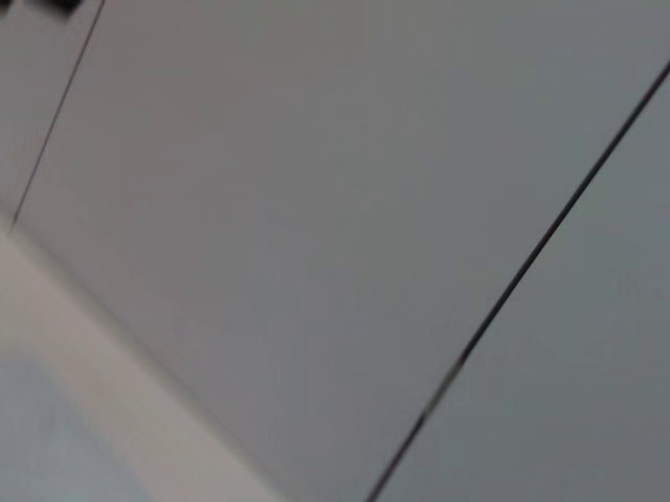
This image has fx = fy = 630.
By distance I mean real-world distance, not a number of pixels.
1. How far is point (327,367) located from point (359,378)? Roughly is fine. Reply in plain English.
Around 26 mm, point to point.
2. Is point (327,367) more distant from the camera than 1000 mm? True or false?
False
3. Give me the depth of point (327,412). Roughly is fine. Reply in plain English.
Around 455 mm.
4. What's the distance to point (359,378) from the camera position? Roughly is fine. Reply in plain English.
Estimated at 441 mm.
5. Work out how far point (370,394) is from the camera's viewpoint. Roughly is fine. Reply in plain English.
About 438 mm.
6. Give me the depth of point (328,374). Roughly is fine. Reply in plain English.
Somewhere near 452 mm.
